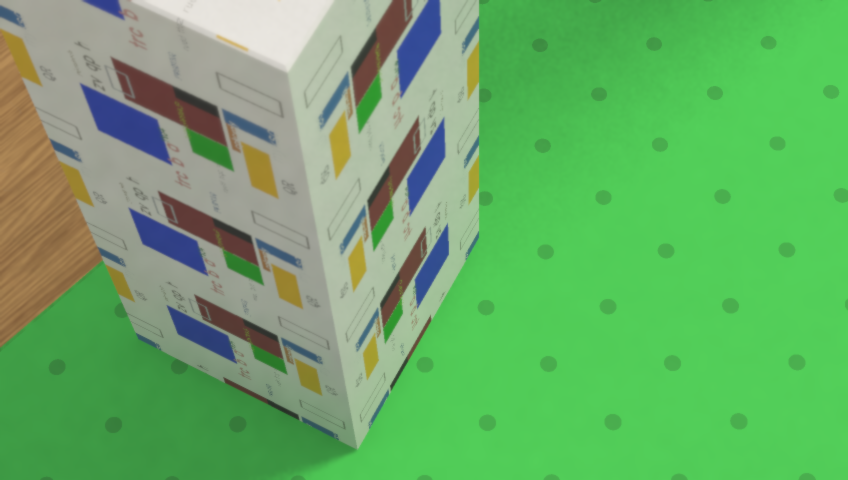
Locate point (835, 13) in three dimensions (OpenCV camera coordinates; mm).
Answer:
(129, -71, 577)

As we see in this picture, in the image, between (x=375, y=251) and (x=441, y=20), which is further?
(x=375, y=251)

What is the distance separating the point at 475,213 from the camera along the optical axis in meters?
0.53

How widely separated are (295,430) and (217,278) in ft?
0.28

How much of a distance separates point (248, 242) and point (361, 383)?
3.30 inches

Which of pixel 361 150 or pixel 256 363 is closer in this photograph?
pixel 361 150

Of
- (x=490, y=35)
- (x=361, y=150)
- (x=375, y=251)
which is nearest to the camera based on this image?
(x=361, y=150)

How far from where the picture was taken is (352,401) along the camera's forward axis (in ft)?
1.60

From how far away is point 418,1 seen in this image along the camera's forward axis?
385mm

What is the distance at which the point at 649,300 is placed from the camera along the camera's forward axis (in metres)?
0.54

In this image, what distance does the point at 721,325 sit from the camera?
533 millimetres

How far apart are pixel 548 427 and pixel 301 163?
0.18m

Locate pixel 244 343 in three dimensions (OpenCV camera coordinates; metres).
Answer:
(-0.047, 0.027, 0.486)

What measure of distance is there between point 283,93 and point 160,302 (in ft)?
0.55

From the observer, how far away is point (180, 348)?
1.710ft

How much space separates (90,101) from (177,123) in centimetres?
2.5

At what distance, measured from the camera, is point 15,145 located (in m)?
1.54

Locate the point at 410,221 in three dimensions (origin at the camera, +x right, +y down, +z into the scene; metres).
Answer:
(-0.003, -0.005, 0.461)

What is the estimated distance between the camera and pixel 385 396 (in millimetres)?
523

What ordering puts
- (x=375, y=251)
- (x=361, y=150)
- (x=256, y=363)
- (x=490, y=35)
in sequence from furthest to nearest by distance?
(x=490, y=35) > (x=256, y=363) > (x=375, y=251) > (x=361, y=150)

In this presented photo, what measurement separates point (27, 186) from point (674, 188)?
105.5cm

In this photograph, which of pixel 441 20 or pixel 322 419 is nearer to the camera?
pixel 441 20

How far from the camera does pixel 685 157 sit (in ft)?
1.83
